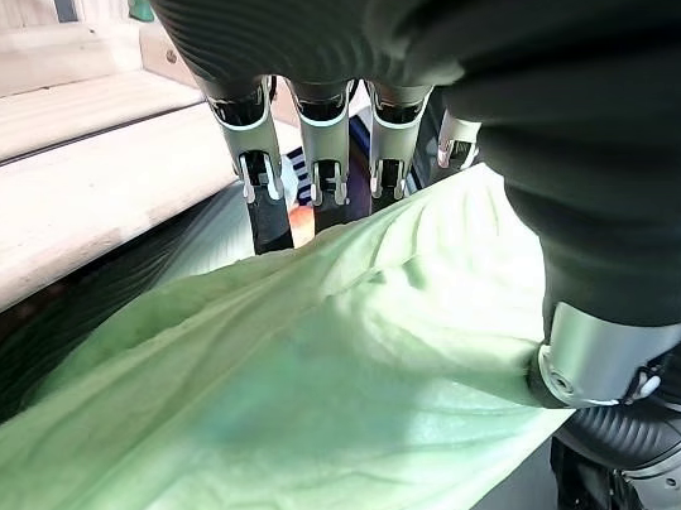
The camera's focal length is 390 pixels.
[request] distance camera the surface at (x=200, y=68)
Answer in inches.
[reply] It's roughly 3.6 inches from the lens.
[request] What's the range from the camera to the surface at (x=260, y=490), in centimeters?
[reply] Approximately 8.7 centimeters.
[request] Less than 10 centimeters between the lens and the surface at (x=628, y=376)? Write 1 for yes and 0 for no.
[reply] 1
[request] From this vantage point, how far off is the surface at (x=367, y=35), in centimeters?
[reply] Estimated at 6.5 centimeters.
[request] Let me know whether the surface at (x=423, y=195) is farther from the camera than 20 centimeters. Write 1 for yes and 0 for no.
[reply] 0
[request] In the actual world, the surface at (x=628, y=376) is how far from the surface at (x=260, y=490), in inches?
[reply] Looks like 3.2 inches.
